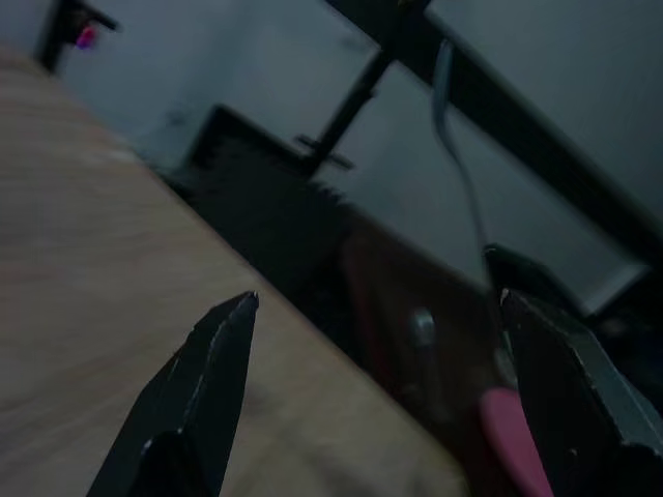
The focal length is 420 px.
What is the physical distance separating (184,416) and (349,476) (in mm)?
227

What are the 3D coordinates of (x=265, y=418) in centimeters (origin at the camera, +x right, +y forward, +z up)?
(-4.3, 25.9, -10.5)

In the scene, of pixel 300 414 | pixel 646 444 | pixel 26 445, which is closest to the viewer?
pixel 646 444

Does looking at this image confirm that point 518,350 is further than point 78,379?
No

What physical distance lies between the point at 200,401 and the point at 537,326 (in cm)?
7.1

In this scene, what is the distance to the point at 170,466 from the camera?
0.066 meters

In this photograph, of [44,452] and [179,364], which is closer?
[179,364]

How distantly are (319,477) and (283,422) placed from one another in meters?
0.039

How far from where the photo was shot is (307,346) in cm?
34.5

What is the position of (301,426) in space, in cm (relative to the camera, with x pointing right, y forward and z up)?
(-2.2, 27.1, -11.5)

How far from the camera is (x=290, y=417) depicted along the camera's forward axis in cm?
27.1

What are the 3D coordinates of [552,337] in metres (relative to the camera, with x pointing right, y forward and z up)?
(0.044, 0.085, -0.018)

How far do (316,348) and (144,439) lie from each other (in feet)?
0.950

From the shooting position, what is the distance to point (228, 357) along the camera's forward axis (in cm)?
9.0

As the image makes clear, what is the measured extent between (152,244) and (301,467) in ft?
0.629

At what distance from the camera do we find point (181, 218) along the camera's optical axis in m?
0.373

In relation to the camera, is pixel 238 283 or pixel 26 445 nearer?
pixel 26 445

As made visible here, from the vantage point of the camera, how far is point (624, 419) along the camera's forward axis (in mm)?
66

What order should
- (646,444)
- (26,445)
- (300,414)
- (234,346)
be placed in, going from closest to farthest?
1. (646,444)
2. (234,346)
3. (26,445)
4. (300,414)

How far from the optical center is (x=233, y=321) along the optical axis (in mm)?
95

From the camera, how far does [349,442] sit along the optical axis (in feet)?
0.933

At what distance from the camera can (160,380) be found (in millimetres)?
75

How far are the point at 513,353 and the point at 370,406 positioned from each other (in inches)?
9.82
